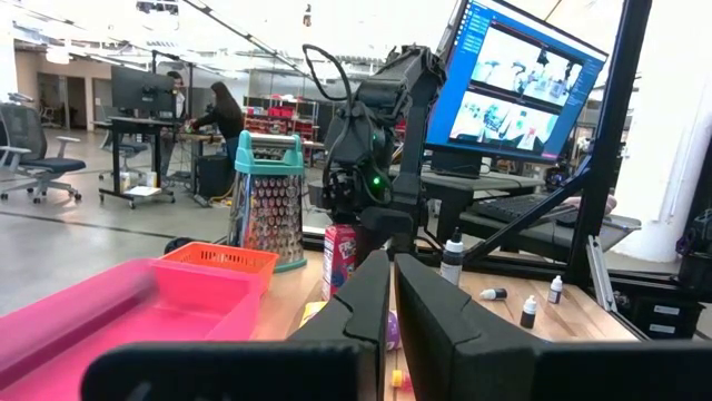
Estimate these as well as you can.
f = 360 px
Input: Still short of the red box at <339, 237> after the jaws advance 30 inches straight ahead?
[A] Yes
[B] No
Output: [B] No
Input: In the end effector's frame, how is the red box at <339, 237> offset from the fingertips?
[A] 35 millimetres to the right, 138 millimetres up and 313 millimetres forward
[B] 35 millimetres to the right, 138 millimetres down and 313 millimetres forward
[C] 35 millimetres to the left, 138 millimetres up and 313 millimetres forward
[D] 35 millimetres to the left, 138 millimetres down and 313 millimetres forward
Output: [D] 35 millimetres to the left, 138 millimetres down and 313 millimetres forward
